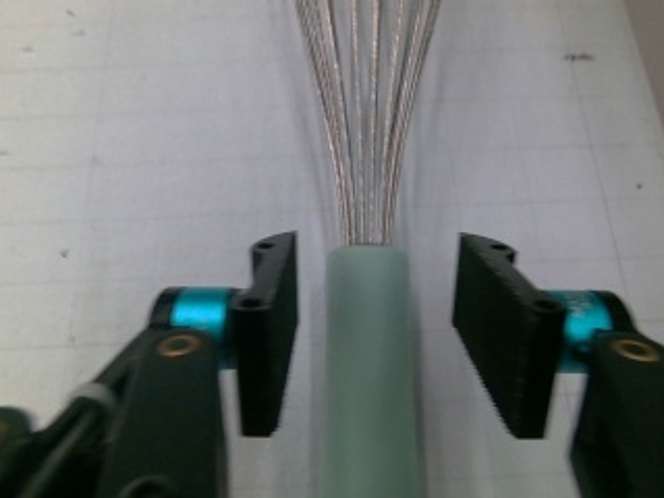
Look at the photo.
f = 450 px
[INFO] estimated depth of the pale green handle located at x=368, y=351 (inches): 3.5
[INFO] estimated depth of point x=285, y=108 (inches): 6.1
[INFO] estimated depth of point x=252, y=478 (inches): 4.8
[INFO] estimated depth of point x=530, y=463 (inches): 4.8
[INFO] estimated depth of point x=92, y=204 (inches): 5.7
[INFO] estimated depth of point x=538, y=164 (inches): 5.8
